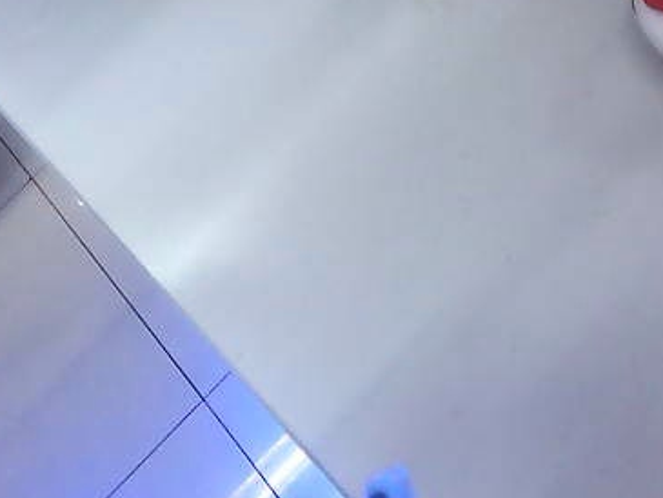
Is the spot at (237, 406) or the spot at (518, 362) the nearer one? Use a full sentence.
Weighing the spot at (237, 406) against the spot at (518, 362) for camera distance, the nearer is the spot at (518, 362).

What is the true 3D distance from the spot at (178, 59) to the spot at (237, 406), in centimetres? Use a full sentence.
Taking depth into account, the spot at (178, 59) and the spot at (237, 406) are 88.7cm apart.

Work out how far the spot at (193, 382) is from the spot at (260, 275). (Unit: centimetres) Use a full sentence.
The Euclidean distance from the spot at (193, 382) to the spot at (260, 275) measures 97.0cm.

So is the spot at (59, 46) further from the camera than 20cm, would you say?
Yes.

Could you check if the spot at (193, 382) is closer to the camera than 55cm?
No.

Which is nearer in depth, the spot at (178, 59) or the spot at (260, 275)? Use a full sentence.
Measured from the camera, the closer of the spot at (178, 59) and the spot at (260, 275) is the spot at (260, 275).

